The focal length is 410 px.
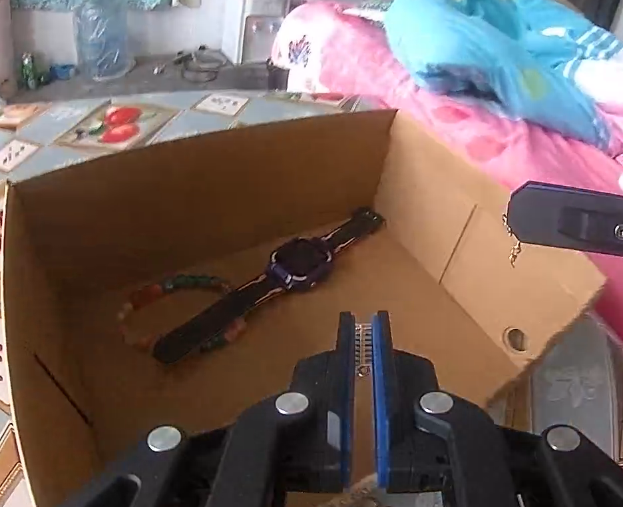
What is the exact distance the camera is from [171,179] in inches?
10.29

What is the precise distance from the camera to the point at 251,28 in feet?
5.836

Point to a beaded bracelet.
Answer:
(160, 290)

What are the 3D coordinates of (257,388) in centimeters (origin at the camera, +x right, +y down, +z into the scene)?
(-3.6, 8.7, 25.3)

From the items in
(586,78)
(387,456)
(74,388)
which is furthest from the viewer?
(586,78)

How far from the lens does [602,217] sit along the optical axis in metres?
0.097

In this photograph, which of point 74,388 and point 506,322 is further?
point 506,322

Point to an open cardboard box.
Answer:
(202, 160)

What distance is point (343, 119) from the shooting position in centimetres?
30.0

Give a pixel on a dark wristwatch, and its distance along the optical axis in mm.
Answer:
(298, 264), 316 mm

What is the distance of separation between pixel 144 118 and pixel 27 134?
170 millimetres

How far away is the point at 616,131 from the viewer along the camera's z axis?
517 mm

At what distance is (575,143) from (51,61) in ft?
7.198

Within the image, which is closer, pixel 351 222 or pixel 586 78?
pixel 351 222

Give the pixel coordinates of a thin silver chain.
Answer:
(363,350)

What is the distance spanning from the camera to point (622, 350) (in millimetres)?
279

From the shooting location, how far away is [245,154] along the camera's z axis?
0.918 ft

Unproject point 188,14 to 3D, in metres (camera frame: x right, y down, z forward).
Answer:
(-0.674, -1.197, 1.779)

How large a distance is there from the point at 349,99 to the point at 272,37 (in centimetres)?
154.5

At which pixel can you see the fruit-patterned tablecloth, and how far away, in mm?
[122,124], 464 mm

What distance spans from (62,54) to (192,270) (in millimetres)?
2006

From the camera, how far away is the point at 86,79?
5.322 ft
